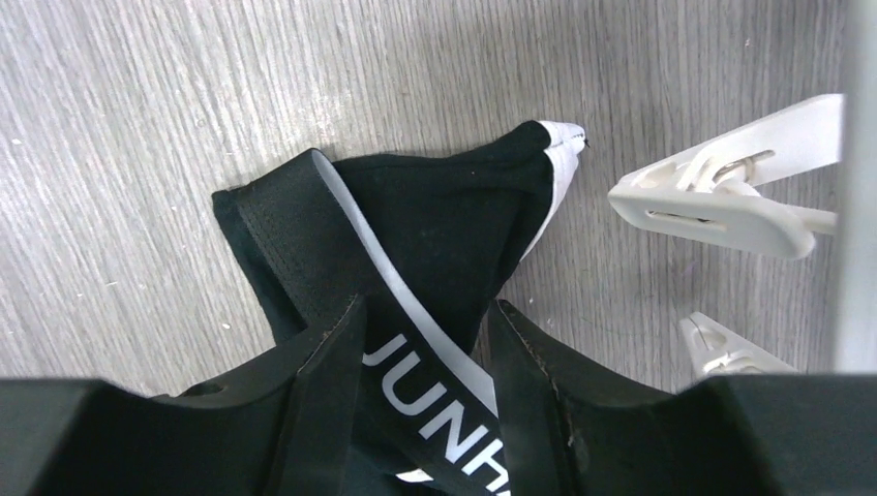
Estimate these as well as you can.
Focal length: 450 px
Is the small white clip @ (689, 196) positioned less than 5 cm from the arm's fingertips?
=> No
